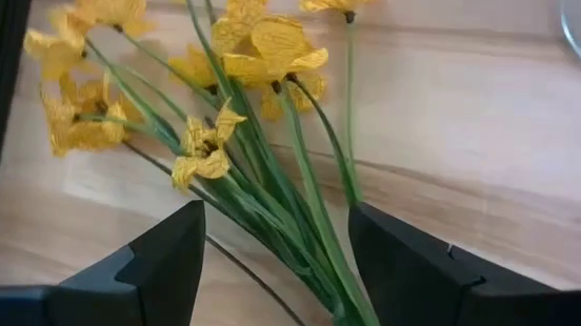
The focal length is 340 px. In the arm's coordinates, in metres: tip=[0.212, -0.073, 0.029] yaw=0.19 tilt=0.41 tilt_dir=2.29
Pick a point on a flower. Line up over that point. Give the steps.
Flower: at (205, 163)
Where the gripper would land: (280, 214)
Error right in the image ≈ -0.023 m
Error up in the image ≈ 0.018 m
Image right, in the arm's axes = (cos(yaw), sin(yaw)) = (cos(0.19), sin(0.19)) = (0.982, 0.189)
Image up, in the arm's axes = (-sin(yaw), cos(yaw)) = (-0.189, 0.982)
Move = error right × image right + error up × image up = -0.023 × (0.982, 0.189) + 0.018 × (-0.189, 0.982) = (-0.026, 0.013) m
Goal = tip + move = (0.212, -0.073) + (-0.026, 0.013) = (0.186, -0.060) m
Length of the move = √((-0.026)² + 0.013²) = 0.029 m
Lined up to begin with (within 0.02 m)? 0.029 ≥ 0.02, so no
